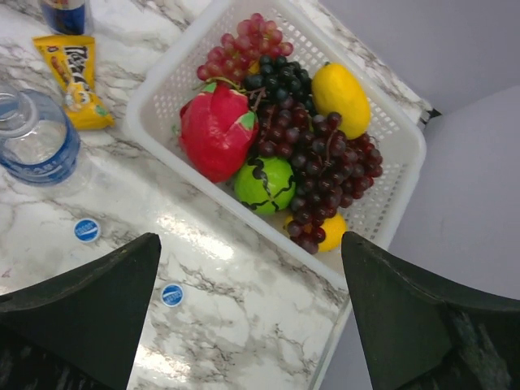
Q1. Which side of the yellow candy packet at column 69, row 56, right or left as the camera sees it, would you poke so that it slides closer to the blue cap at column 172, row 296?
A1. Left

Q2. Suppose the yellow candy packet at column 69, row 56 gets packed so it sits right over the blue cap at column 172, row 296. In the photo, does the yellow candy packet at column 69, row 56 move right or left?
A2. Right

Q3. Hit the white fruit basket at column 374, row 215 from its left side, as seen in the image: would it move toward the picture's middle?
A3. No

